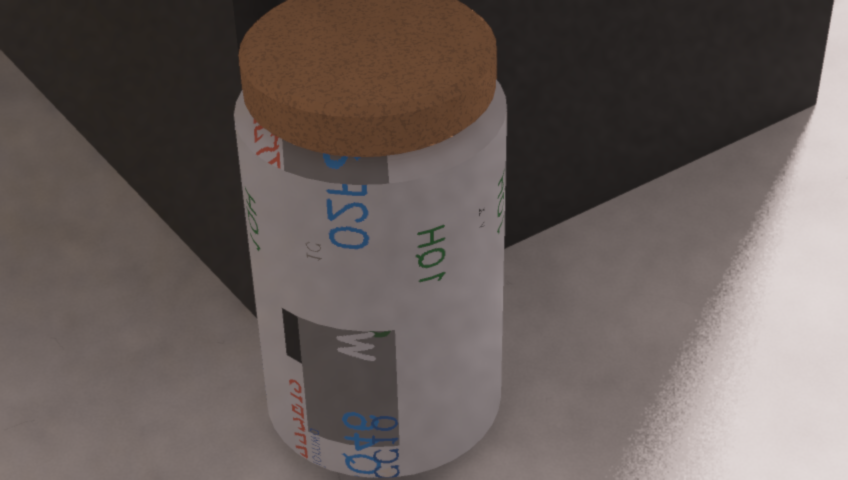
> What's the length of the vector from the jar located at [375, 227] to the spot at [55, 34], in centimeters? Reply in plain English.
roughly 23.9 centimetres
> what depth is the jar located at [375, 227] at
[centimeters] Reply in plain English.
The depth is 37.2 centimetres.
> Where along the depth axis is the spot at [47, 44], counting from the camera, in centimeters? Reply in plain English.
Approximately 57.2 centimetres.
